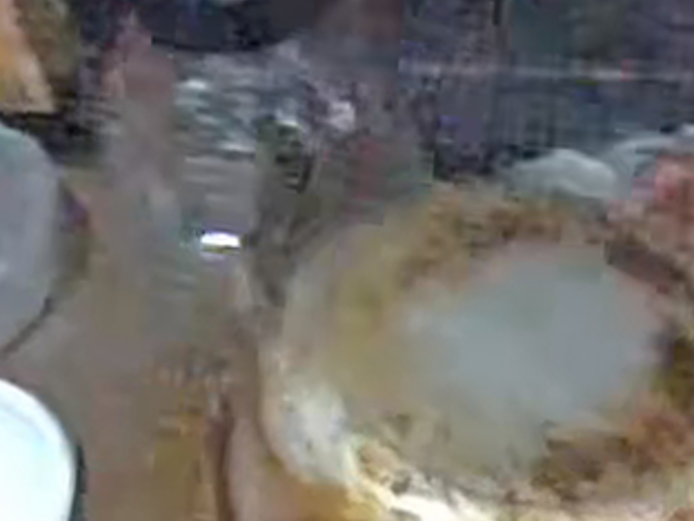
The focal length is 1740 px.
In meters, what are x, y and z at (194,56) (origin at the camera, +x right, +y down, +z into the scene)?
(-0.056, -0.075, 0.660)

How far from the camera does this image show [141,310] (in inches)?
28.34

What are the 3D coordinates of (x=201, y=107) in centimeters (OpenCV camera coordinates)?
(-5.4, -5.7, 66.2)

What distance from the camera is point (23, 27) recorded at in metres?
0.735

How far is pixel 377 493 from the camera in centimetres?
49.1

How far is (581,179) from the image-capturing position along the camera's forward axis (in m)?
0.730

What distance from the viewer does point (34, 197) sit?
75.0cm

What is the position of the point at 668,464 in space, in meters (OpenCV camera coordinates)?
(0.093, 0.059, 0.500)

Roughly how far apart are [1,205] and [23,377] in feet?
0.248

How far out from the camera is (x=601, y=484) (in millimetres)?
495

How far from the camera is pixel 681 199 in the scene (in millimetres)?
680

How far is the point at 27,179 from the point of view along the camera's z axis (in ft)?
2.465

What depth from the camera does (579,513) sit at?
1.599ft
